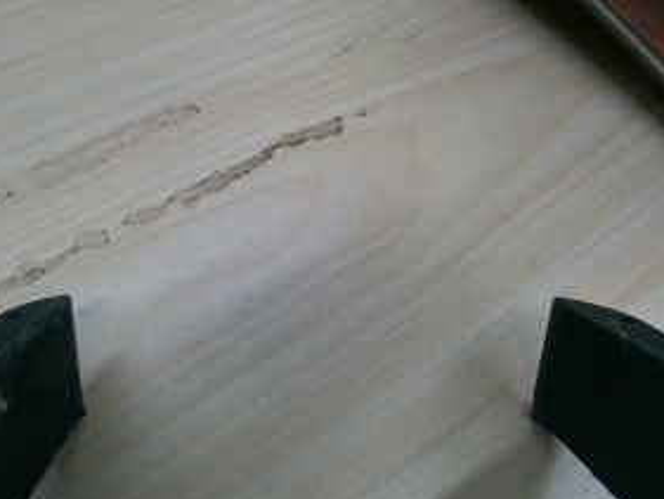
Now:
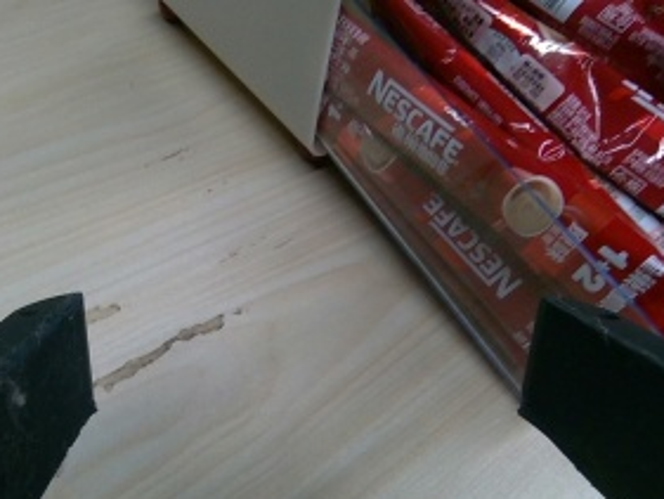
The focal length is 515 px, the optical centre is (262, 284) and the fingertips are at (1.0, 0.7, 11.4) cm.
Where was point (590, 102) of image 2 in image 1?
out of view
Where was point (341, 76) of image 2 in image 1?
out of view
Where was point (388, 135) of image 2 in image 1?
out of view
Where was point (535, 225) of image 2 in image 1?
out of view
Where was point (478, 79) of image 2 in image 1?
out of view
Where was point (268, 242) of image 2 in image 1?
[393, 34]
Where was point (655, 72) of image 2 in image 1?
out of view
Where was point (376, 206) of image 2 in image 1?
out of view
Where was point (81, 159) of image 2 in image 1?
out of view
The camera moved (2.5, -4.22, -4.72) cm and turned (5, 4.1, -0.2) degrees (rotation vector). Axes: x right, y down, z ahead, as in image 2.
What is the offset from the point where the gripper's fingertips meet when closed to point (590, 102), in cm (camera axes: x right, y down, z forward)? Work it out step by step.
In image 1: out of view, so can't triangulate
Estimated depth ≈ 15.2 cm
Right of the camera = (x − centre x) × depth / focal length = (590 − 262) × 15.2 / 515 = 9.7 cm
Down from the camera = (y − centre y) × depth / focal length = (102 − 284) × 15.2 / 515 = -5.4 cm
Offset = (right, down, depth) − fingertips = (9.7, -5.4, 15.2) − (1.0, 0.7, 11.4) = (8.7, -6.1, 3.8) cm
If I closed now, would that point be between the fingertips? no
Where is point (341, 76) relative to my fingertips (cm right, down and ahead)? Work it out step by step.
In image 1: out of view, so can't triangulate
Estimated depth ≈ 17.3 cm
Right of the camera = (x − centre x) × depth / focal length = (341 − 262) × 17.3 / 515 = 2.7 cm
Down from the camera = (y − centre y) × depth / focal length = (76 − 284) × 17.3 / 515 = -7.0 cm
Offset = (right, down, depth) − fingertips = (2.7, -7.0, 17.3) − (1.0, 0.7, 11.4) = (1.7, -7.7, 5.9) cm
If I closed now, would that point be between the fingertips? no
